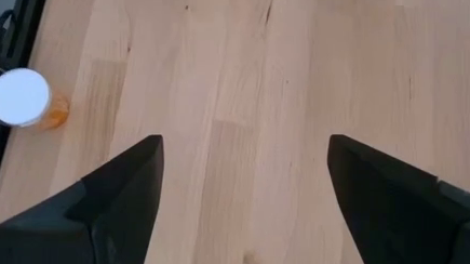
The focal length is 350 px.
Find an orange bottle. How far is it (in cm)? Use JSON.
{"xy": [23, 99], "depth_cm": 27.5}
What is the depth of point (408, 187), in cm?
7.1
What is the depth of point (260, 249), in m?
0.330
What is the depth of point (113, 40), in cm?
36.3
